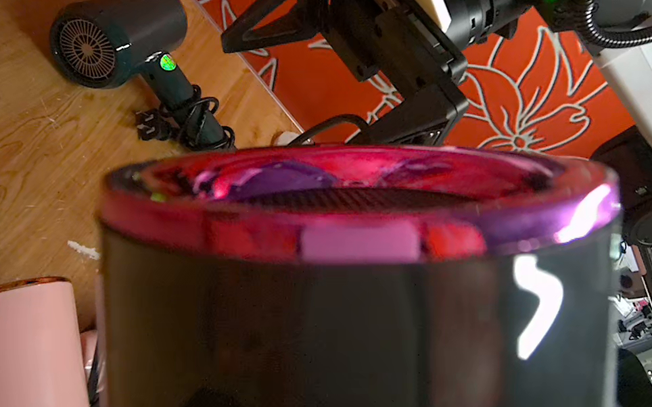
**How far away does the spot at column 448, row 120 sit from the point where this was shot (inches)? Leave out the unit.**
9.1

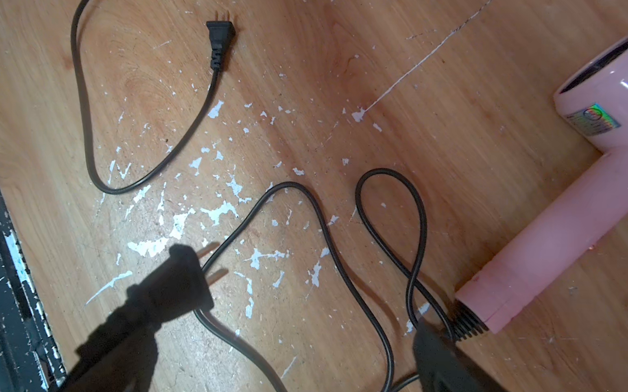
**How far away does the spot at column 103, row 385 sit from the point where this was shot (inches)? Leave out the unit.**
2.6

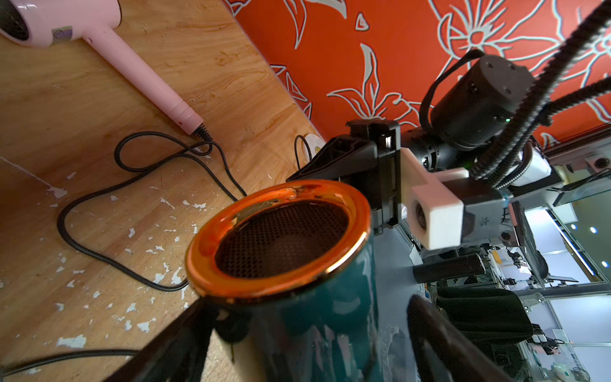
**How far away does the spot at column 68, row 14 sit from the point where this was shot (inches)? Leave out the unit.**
9.6

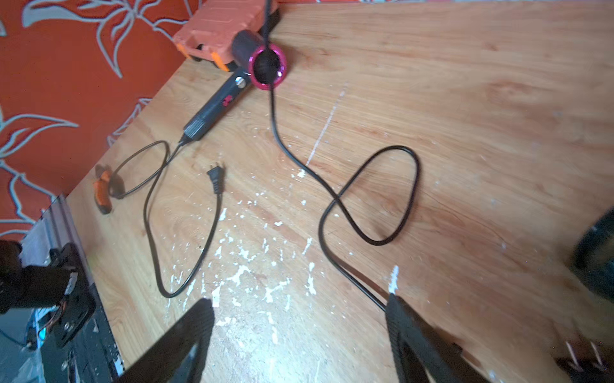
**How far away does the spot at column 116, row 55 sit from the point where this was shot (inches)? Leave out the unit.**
22.2

